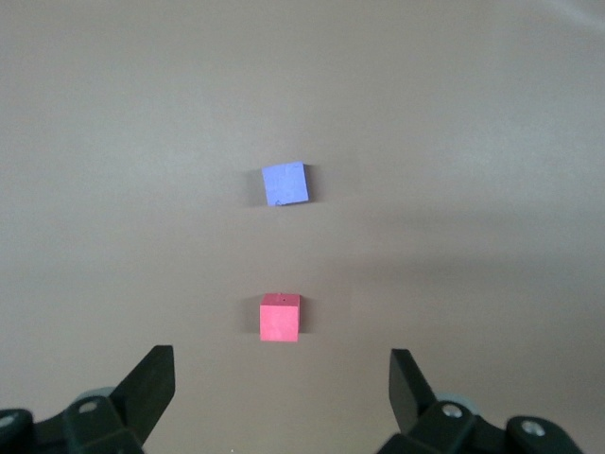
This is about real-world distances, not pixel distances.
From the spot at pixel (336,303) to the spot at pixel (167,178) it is 35.4 cm.
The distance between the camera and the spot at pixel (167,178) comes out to 61.1 cm.
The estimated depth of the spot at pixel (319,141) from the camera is 59.9 cm.
